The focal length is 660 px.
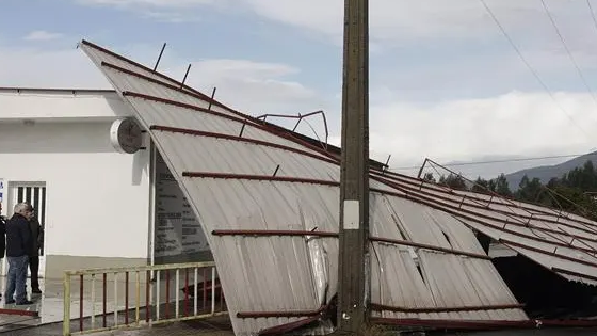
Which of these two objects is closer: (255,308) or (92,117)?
(255,308)

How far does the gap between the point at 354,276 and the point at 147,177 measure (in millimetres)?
5854

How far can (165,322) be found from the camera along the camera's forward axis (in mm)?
10095

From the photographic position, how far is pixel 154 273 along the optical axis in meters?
13.2

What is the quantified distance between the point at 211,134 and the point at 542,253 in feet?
20.6

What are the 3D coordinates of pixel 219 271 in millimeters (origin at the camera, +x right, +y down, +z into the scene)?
(-1096, 1430, 9149)

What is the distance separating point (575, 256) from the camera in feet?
42.2

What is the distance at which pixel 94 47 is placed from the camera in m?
12.6

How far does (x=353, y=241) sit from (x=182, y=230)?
6.03 metres

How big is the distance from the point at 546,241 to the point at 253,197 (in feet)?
20.6

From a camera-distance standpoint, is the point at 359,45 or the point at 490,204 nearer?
the point at 359,45

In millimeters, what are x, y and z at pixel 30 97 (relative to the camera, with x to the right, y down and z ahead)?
(-5749, -1508, 14307)

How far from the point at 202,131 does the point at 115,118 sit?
296cm

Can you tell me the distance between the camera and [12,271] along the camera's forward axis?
11.1 metres

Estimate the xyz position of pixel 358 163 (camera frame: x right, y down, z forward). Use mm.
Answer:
(900, -63, 9854)

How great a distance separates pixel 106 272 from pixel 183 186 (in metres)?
1.67

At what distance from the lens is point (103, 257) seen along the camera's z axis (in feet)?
45.5

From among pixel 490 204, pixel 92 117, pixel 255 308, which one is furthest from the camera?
pixel 490 204

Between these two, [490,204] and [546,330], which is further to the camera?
[490,204]

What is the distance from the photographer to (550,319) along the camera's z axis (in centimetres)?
1193

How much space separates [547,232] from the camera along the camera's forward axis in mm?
14788

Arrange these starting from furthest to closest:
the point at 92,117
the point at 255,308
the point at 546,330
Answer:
the point at 92,117
the point at 546,330
the point at 255,308

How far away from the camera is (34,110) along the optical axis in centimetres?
1427
